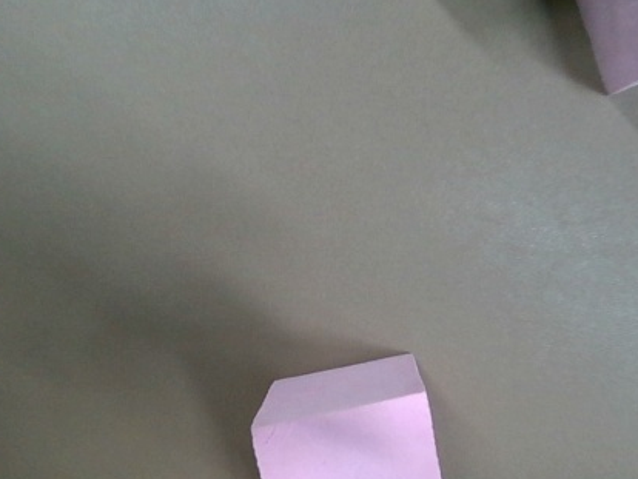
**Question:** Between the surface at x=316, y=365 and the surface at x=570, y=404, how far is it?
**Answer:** 11.3 cm

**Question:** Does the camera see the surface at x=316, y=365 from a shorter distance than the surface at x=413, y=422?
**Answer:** no

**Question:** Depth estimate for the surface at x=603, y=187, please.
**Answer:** 24.4 cm

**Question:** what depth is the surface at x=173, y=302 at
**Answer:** 25.7 cm

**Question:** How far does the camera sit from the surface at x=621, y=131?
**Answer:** 24.3 cm

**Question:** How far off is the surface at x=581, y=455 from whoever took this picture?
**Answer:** 24.8 cm

